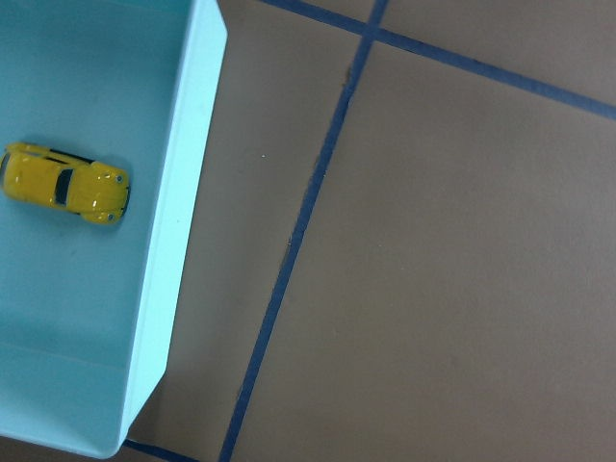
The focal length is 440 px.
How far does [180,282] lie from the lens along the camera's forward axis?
382mm

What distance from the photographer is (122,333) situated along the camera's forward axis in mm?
384

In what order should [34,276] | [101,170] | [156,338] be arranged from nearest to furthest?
[156,338], [101,170], [34,276]

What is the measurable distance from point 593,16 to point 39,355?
535 mm

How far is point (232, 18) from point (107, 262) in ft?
0.749

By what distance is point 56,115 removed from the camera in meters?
0.372

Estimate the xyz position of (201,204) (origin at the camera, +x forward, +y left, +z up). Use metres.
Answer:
(0.376, 0.091, 0.021)

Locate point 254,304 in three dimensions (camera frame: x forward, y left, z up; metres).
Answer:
(0.381, 0.047, -0.064)

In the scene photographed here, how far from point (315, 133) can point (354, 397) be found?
22.8cm

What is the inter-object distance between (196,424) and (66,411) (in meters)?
0.111

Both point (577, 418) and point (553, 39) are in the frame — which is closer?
point (553, 39)

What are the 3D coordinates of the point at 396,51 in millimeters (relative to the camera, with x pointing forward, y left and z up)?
(357, -70, 143)

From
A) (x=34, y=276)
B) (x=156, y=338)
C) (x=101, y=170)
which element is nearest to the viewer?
(x=156, y=338)

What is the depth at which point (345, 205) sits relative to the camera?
14.58 inches

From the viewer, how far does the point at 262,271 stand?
1.241 ft

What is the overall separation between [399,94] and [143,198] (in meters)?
0.228

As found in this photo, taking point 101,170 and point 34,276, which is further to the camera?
point 34,276

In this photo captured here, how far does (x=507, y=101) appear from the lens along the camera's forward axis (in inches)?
14.03

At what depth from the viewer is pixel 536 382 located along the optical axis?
375 millimetres

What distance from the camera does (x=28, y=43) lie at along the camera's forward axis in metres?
0.366

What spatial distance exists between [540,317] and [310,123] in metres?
0.250

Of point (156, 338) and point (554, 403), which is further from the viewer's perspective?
point (554, 403)

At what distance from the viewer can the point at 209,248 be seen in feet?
1.243
